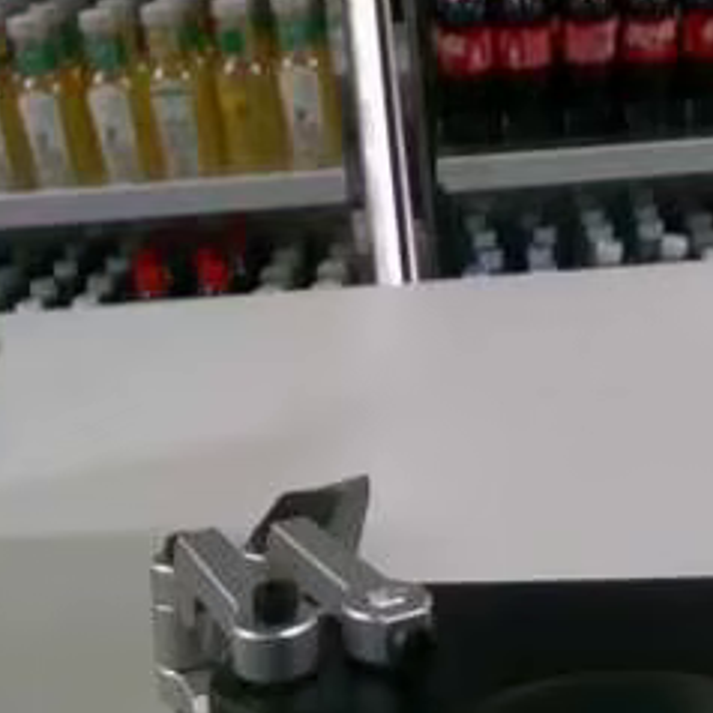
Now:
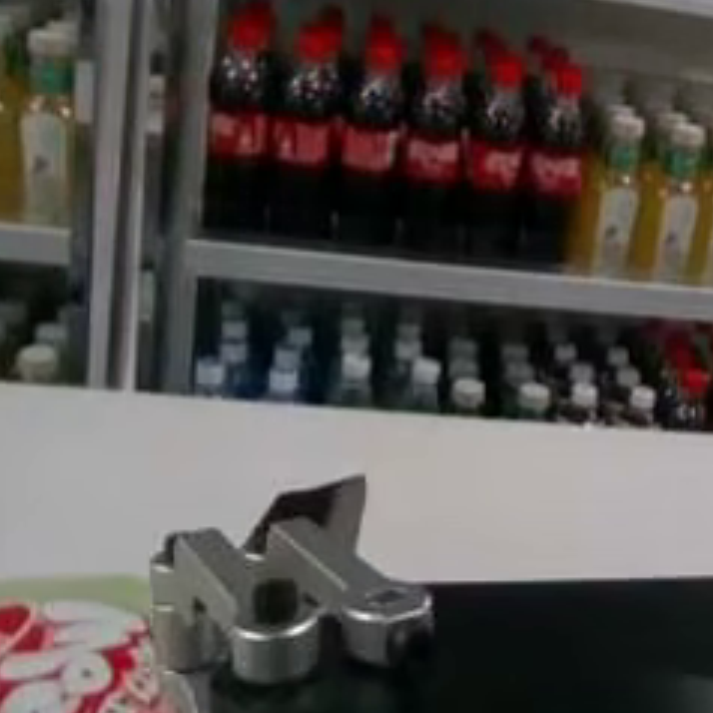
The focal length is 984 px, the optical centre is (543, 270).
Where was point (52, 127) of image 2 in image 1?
[305, 78]
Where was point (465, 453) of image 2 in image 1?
out of view
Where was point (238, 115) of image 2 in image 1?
[466, 33]
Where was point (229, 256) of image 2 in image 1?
[475, 169]
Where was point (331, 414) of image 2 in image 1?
[654, 271]
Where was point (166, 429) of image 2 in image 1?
[522, 303]
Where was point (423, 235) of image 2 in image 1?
[653, 116]
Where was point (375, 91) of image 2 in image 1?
out of view
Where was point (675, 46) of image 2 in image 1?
out of view
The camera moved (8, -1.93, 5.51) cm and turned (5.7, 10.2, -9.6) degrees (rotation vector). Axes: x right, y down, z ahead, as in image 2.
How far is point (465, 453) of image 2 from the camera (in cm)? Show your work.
In image 1: out of view, so can't triangulate
Estimated depth ≈ 57.6 cm
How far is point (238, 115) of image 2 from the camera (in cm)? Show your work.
In image 1: (466, 33)
Lens distortion: small
Without the rotation = (466, 33) rotated by (-5.7, -10.2, 9.6) degrees = (323, 105)
Parallax in x = 323 − 238 = 85 px
Pixels from centre = 323 − 543 = -220 px
Depth = (focal length × move right − pixels from centre × move ahead) ÷ parallax = (984 × 8 − (-220) × 5.51) ÷ 85 = (7872 − (-1212.2)) ÷ 85 = 9084.2 ÷ 85 = 106.9 cm
